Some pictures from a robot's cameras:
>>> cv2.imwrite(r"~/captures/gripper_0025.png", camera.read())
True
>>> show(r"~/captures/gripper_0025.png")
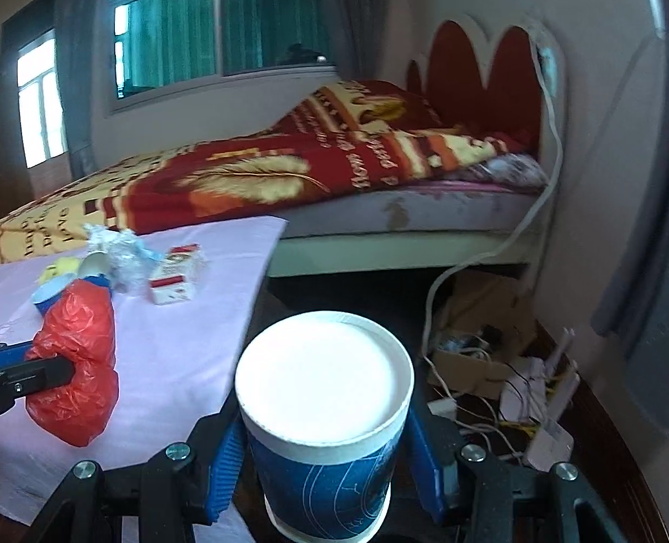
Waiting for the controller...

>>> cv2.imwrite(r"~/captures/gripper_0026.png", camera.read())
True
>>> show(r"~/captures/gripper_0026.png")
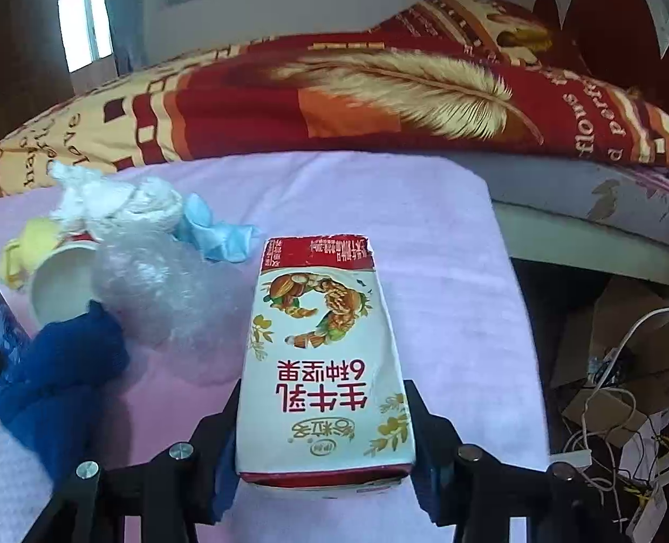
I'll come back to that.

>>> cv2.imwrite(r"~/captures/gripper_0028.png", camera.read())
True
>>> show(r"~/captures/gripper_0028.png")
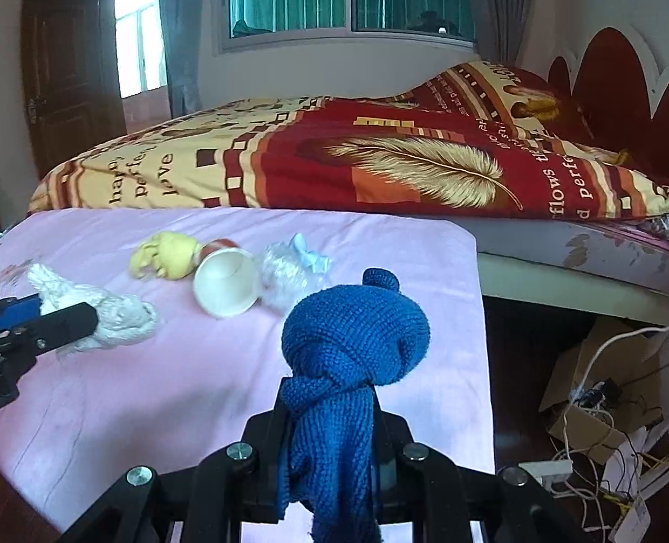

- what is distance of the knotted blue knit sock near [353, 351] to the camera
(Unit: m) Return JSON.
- {"estimate_m": 0.096}
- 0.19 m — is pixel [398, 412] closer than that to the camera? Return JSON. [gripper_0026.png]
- {"estimate": true}
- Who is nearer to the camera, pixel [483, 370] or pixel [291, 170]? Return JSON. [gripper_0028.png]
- {"estimate": "pixel [483, 370]"}
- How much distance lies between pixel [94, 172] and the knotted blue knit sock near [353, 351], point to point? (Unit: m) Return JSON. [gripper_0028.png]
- {"estimate_m": 0.897}
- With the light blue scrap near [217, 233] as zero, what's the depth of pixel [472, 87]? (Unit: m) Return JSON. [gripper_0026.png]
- {"estimate_m": 0.138}
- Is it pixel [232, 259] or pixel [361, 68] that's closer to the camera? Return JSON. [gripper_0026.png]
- {"estimate": "pixel [232, 259]"}
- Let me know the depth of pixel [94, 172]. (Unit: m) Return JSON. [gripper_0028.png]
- {"estimate_m": 0.669}
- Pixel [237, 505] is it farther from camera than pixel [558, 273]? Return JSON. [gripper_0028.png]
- {"estimate": false}
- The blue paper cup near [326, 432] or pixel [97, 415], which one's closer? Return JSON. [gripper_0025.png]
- {"estimate": "blue paper cup near [326, 432]"}
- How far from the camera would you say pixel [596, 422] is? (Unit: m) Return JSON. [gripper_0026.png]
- {"estimate_m": 0.457}
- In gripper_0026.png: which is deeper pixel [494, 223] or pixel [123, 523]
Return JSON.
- {"estimate": "pixel [494, 223]"}
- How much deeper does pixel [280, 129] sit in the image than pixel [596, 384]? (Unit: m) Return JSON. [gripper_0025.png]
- {"estimate_m": 1.105}
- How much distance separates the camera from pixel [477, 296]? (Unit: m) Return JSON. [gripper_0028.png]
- {"estimate_m": 0.352}
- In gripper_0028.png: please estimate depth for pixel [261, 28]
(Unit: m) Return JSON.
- {"estimate_m": 1.693}
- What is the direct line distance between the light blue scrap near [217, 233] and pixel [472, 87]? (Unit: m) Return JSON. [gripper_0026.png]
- {"estimate_m": 0.345}
